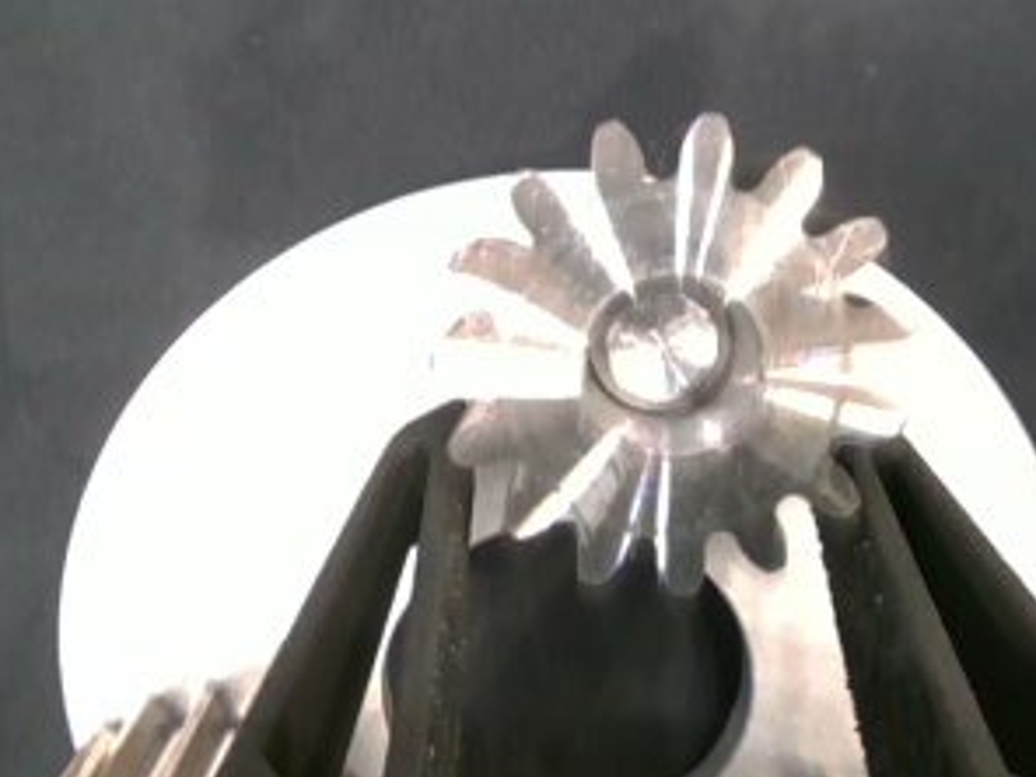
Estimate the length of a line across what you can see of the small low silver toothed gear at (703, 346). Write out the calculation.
True size ≈ 3.9 cm
Endpoints: (463, 394), (881, 311)
Size in the image = √((881 − 463)² + (394 − 311)²) = 426 px
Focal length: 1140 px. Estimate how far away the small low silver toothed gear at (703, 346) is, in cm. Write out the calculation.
Distance = focal length × true size ÷ size in the image = 1140 × 3.9 ÷ 426 = 10.4 cm
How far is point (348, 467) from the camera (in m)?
0.147
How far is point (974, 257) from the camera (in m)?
0.146
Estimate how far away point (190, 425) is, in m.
0.145
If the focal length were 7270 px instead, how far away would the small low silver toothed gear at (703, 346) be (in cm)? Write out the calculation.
Distance = focal length × true size ÷ size in the image = 7270 × 3.9 ÷ 426 = 66.6 cm
